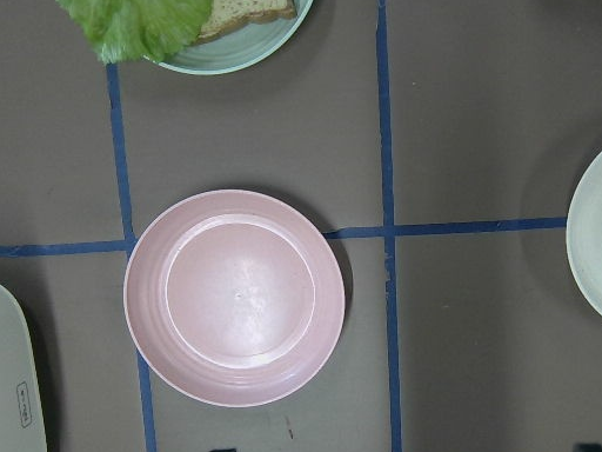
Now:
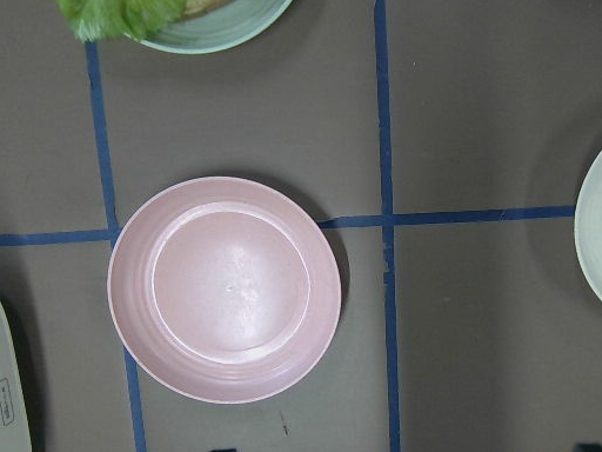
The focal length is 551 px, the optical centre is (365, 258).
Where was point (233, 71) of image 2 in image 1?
[244, 91]
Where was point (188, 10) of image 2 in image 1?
[203, 34]
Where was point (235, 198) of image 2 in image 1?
[245, 210]
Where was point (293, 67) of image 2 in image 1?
[300, 88]
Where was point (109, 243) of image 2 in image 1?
[126, 253]
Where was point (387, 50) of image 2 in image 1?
[388, 71]
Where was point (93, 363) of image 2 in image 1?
[107, 368]
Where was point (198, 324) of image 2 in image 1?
[208, 330]
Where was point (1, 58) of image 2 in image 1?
[28, 79]
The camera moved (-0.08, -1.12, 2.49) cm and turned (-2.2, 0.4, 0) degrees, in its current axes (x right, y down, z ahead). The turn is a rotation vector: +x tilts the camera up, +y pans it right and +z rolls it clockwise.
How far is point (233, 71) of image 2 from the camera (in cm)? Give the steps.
Match in image 1: (244, 91)
Lens distortion: small
Without the rotation = (244, 91) rotated by (2.2, -0.4, 0) degrees = (238, 67)
Parallax in x = 238 - 233 = 5 px, too small to triangulate
Estimated depth ≈ 46.3 cm
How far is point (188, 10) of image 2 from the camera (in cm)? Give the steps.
Match in image 1: (203, 34)
Lens distortion: small
Without the rotation = (203, 34) rotated by (2.2, -0.4, 0) degrees = (196, 8)
Parallax in x = 196 - 188 = 8 px, too small to triangulate
Estimated depth ≈ 43.5 cm
